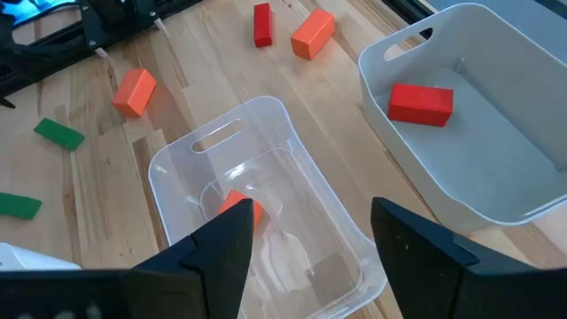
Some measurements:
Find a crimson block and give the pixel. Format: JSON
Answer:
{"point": [422, 101]}
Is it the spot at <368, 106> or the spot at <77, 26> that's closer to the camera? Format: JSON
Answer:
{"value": "spot at <368, 106>"}
